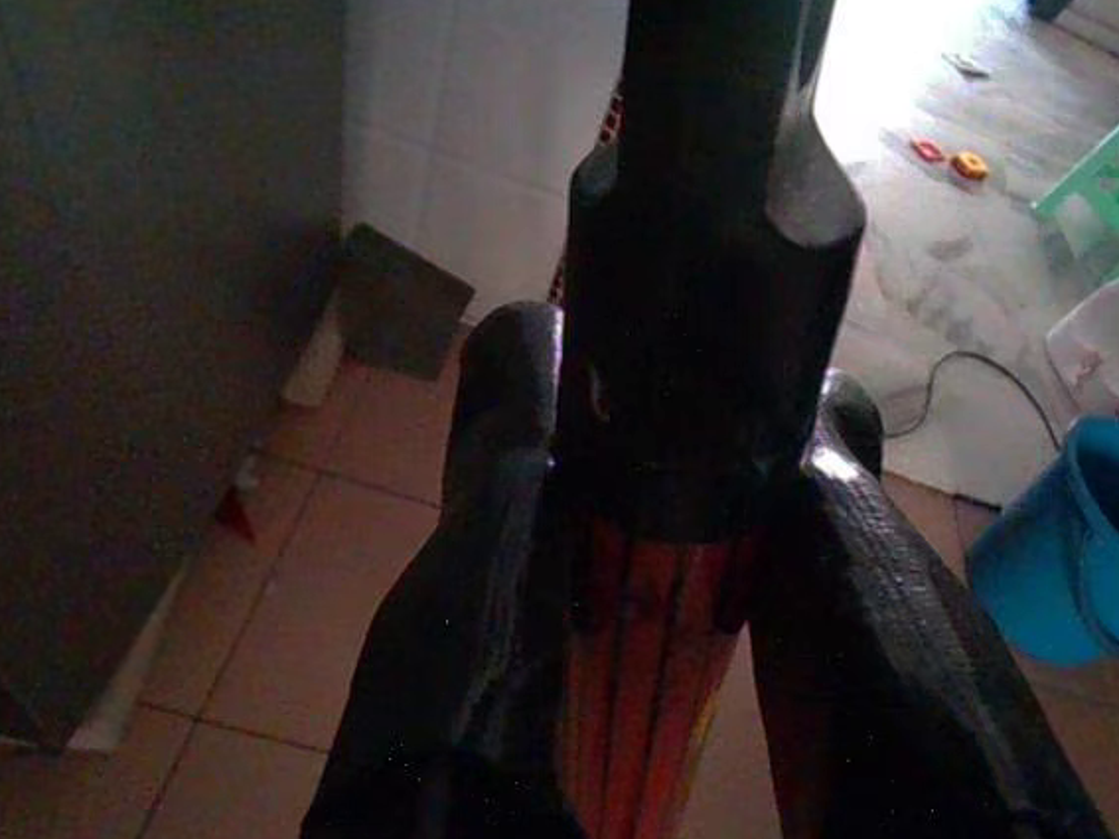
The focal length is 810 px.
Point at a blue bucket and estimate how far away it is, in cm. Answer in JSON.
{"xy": [1108, 557], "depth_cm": 83.8}
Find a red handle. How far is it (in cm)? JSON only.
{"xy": [644, 697], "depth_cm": 9.0}
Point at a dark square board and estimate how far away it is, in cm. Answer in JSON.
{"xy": [401, 299], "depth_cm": 92.0}
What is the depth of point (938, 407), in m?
1.231
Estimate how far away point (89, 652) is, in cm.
55.5
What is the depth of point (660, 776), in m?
0.103
